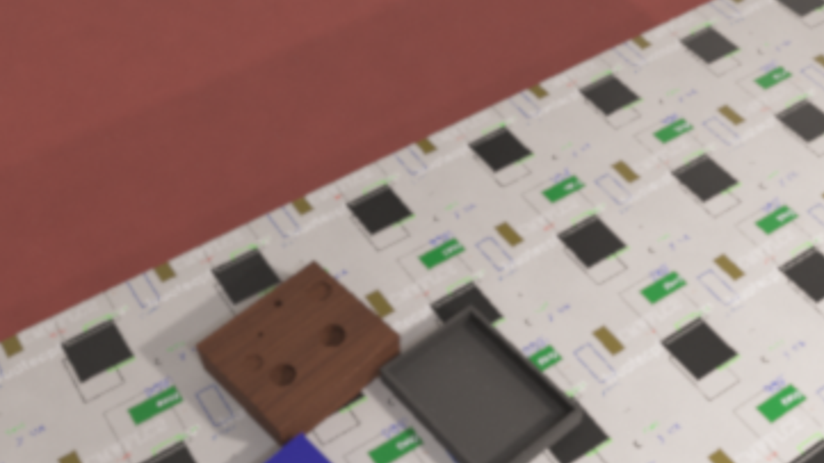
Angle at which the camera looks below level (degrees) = 50 deg
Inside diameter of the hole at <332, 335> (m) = 0.025 metres
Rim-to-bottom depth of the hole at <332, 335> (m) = 0.012 metres
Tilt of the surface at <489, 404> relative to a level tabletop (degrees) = 0 deg
